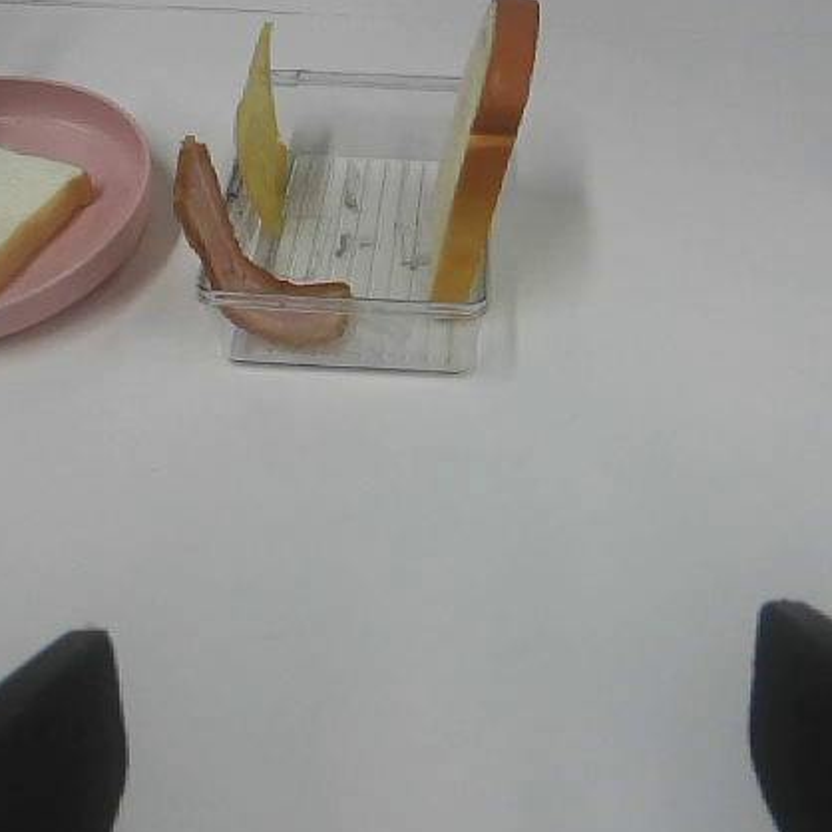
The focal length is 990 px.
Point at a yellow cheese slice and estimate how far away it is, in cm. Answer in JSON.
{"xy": [259, 148], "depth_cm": 52.4}
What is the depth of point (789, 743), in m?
0.11
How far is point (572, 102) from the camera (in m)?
0.63
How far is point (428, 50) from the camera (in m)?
0.67
